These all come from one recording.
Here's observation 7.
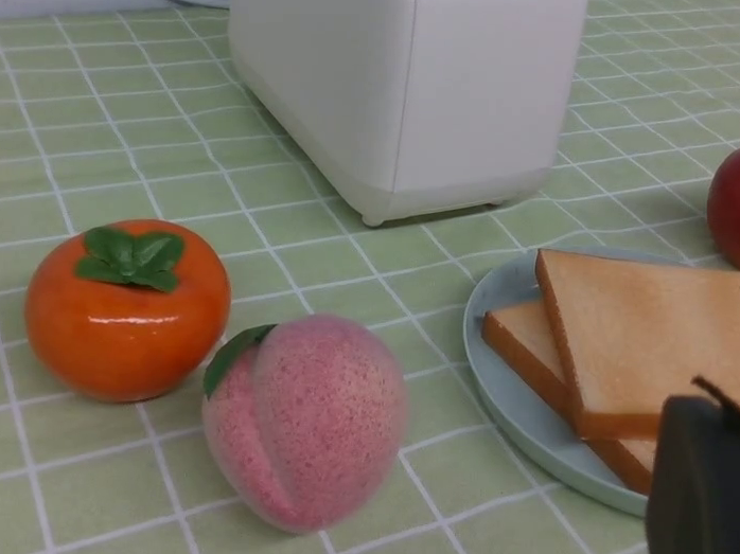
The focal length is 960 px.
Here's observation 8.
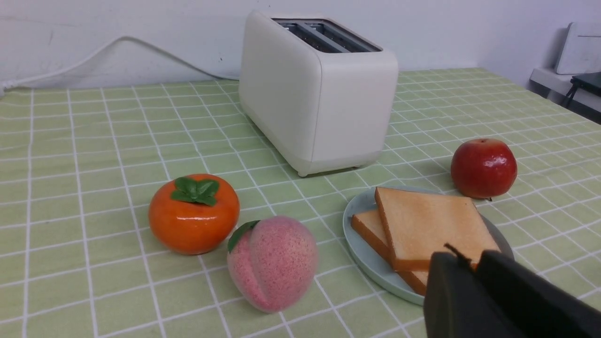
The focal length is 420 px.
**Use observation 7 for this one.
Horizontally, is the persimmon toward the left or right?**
left

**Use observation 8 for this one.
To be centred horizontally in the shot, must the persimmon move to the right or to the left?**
right

